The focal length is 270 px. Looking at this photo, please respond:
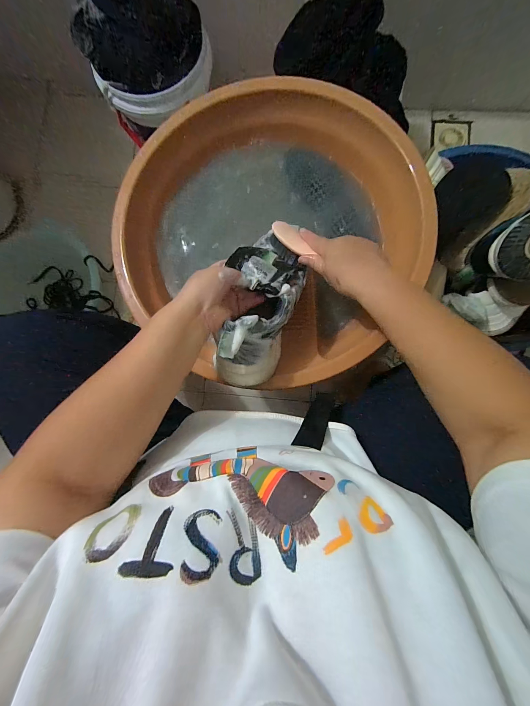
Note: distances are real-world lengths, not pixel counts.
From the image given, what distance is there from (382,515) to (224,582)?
0.111 m

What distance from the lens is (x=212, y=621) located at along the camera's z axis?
0.146 metres

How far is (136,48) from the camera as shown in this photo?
0.559m

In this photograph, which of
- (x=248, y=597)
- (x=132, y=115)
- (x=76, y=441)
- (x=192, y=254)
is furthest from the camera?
(x=132, y=115)

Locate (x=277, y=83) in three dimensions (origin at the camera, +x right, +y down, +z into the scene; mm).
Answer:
(21, -444, 449)

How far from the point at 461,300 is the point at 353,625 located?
579 mm

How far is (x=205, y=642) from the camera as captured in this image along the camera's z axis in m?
0.139

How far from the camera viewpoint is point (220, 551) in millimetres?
172

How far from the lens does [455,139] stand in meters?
0.810

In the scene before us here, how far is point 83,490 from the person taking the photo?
0.755 feet

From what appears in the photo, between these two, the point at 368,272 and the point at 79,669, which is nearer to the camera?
the point at 79,669

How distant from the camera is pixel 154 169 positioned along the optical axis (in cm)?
46.3

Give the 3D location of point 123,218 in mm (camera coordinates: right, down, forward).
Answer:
(-231, -220, 446)

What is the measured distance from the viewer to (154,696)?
4.80 inches

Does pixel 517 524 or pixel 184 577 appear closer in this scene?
pixel 184 577

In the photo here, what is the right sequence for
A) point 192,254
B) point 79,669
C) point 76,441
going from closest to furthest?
point 79,669 → point 76,441 → point 192,254

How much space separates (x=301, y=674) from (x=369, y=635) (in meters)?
0.037

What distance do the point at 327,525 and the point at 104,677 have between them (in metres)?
0.129

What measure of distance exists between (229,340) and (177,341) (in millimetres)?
59

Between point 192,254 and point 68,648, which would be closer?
point 68,648

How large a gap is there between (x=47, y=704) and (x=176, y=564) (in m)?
0.064

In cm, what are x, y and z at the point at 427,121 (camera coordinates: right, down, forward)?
(50.9, -72.3, 85.1)

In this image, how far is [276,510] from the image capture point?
0.641ft
